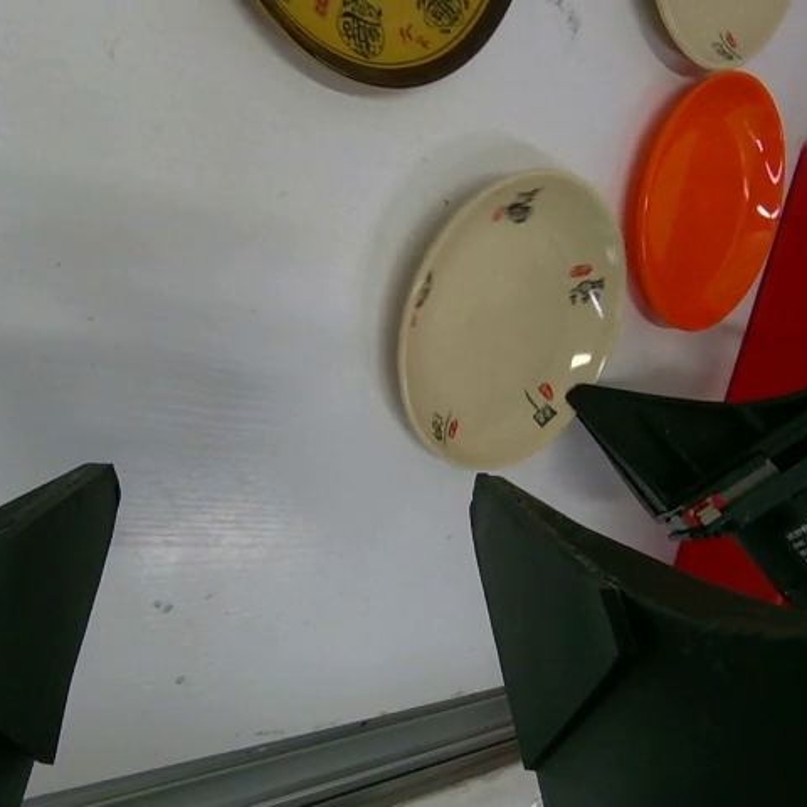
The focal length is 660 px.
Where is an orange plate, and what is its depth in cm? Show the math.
Location: (710, 185)
Edge pixels: (673, 324), (744, 74)
Size in pixels = sqrt((744 - 673)^2 + (324 - 74)^2) = 260 px
Real size ≈ 14.6 cm
Distance = focal length * real size / size in pixels = 660 * 14.6 / 260 = 37.1 cm
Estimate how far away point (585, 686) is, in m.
0.09
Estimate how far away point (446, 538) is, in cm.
36.6
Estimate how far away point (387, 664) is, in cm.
36.6
